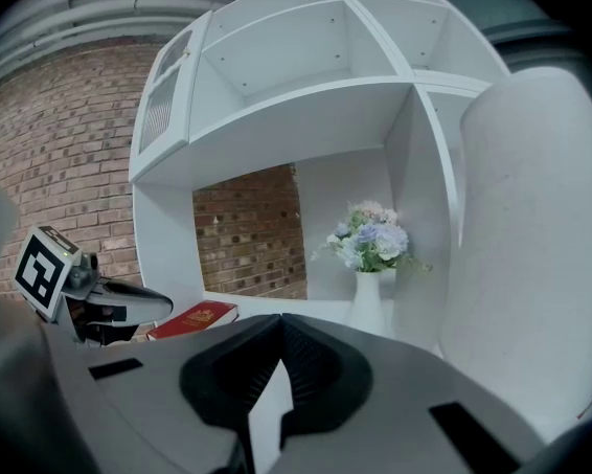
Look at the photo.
- pixel [300, 164] camera distance: 97 cm.
- pixel [236, 339] depth estimate: 7 cm.
- pixel [141, 203] depth from viewpoint: 35 cm.
- camera depth of pixel [163, 268]: 41 cm.
- which nearer pixel [176, 217] vs pixel [360, 292]: Pixel [360, 292].
- depth reading for pixel [179, 289]: 46 cm.
